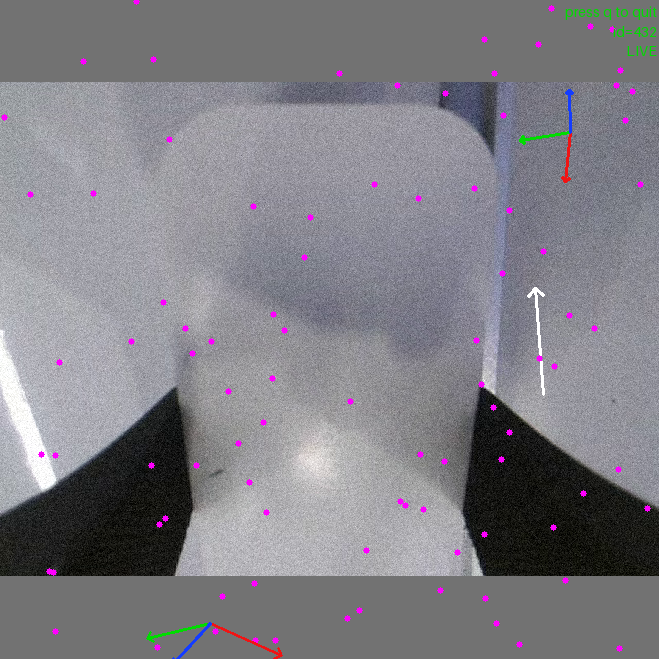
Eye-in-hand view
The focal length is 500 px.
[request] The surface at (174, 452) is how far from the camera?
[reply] 9.6 centimeters
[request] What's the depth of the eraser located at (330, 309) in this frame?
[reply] 9.5 centimeters
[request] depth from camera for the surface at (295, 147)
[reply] 8.7 centimeters
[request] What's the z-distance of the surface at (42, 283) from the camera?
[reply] 14.3 centimeters
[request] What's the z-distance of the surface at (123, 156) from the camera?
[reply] 13.1 centimeters
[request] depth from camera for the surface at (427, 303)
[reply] 9.5 centimeters
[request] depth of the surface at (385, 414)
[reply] 10.2 centimeters
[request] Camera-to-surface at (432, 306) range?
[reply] 9.5 centimeters
